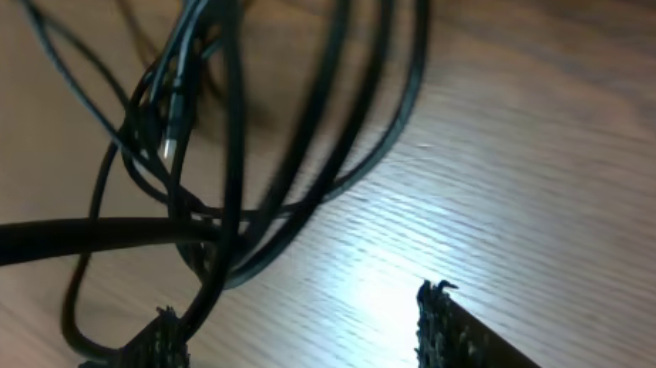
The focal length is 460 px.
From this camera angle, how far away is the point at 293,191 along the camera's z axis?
0.709 ft

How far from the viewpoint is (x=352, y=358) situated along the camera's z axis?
0.760 feet

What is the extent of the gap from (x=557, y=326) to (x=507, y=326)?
18 mm

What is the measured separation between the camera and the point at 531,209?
0.598 ft

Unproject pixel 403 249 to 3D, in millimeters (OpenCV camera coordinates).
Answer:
(32, 28, 205)

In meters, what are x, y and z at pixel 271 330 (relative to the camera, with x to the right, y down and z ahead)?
(-0.031, 0.078, 0.245)

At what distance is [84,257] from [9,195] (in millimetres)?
74

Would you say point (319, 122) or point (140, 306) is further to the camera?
point (140, 306)

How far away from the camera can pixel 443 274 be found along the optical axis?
0.663 feet

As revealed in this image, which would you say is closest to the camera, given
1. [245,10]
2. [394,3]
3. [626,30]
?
[626,30]

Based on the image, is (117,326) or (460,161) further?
(117,326)

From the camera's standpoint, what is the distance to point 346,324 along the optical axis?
8.95 inches

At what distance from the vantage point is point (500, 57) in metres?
0.17

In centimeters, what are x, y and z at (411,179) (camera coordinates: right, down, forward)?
(3.4, -0.2, 19.5)

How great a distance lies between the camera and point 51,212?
284 mm

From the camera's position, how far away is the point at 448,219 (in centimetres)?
19.5

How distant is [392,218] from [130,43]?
0.16 metres

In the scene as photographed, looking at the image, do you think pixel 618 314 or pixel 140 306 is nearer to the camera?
pixel 618 314

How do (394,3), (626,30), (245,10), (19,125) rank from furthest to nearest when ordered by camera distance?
(19,125) > (245,10) > (394,3) > (626,30)

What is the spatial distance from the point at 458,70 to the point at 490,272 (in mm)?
82

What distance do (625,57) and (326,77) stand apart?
10.4 cm

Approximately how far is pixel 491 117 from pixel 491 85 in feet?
0.04

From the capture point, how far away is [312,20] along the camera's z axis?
190 millimetres
